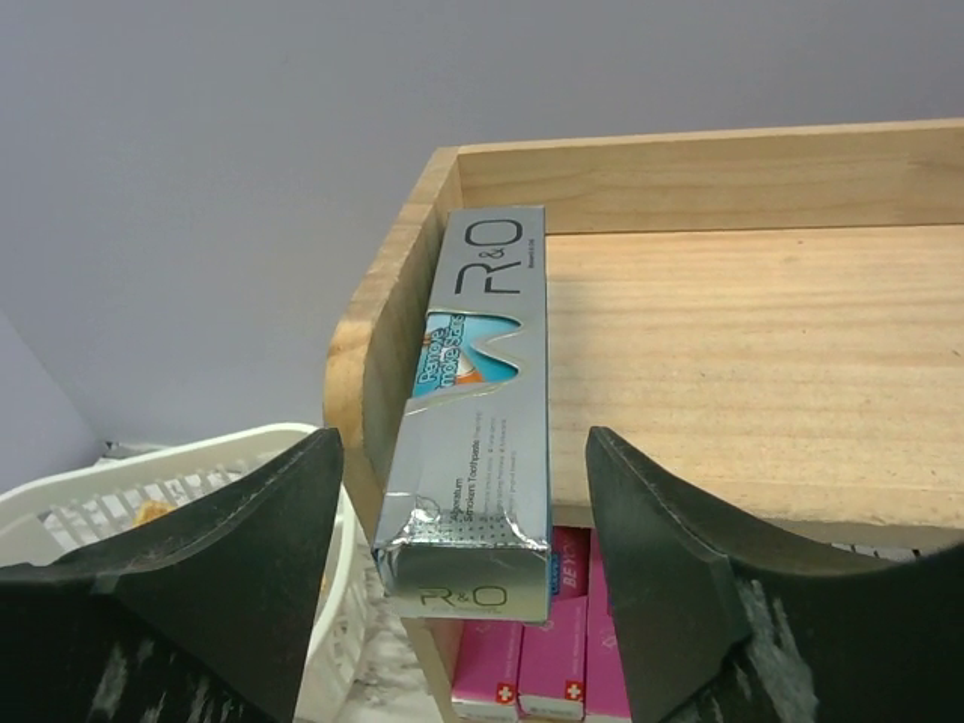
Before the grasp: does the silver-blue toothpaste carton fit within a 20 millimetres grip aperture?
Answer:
No
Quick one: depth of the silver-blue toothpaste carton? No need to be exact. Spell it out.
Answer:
One hundred fifty-three millimetres
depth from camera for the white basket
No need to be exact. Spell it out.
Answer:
Six hundred twenty-seven millimetres
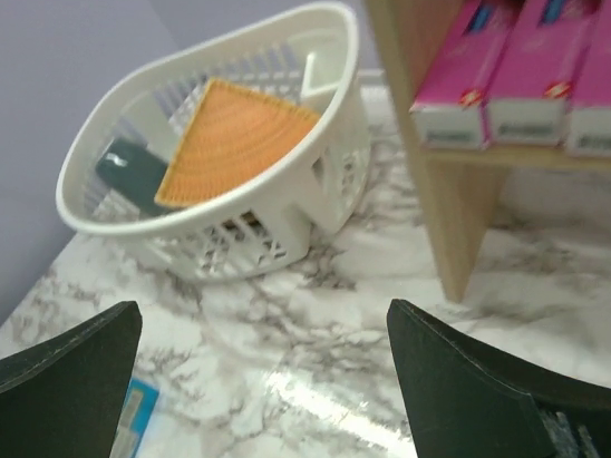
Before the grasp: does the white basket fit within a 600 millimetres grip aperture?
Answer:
Yes
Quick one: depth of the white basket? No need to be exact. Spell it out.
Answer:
Five hundred ninety-five millimetres
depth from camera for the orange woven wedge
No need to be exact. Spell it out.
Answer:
Six hundred three millimetres
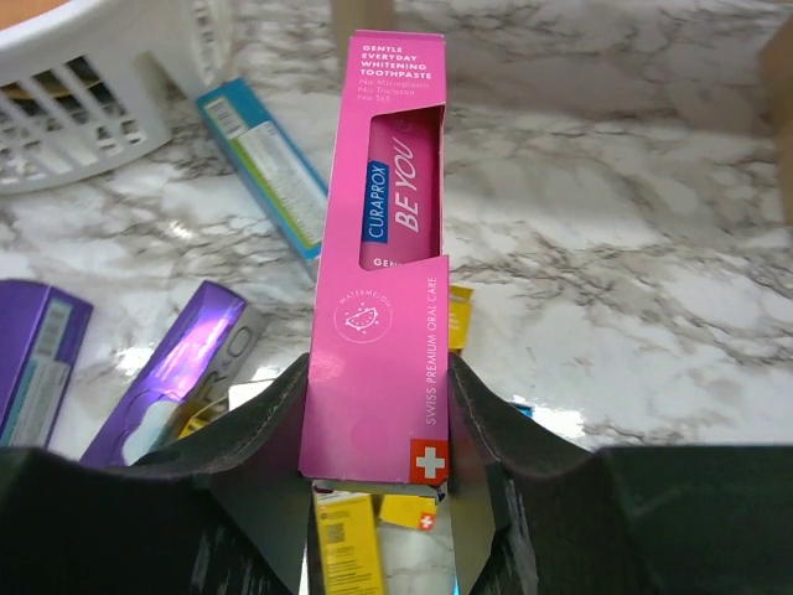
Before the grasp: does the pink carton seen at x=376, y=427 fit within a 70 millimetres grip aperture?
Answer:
Yes
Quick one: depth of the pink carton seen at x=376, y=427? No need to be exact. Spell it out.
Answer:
One hundred twenty-one millimetres
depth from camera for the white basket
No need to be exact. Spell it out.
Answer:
Three hundred twenty-four millimetres
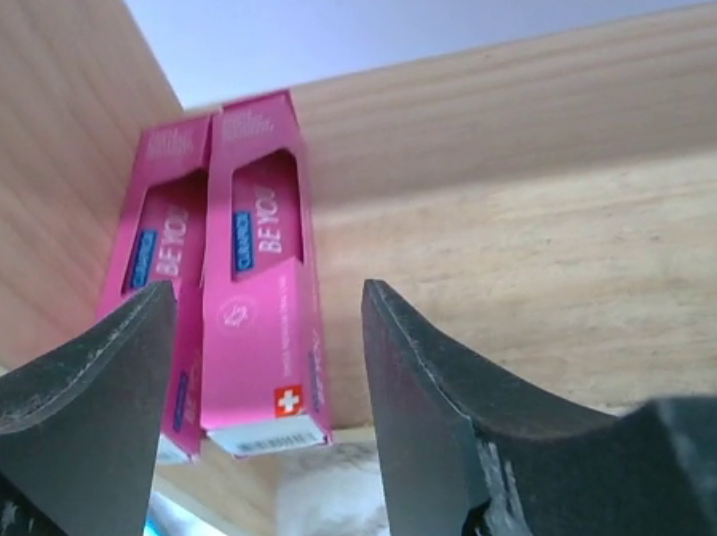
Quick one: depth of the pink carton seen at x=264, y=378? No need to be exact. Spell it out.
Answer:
Two hundred thirteen millimetres
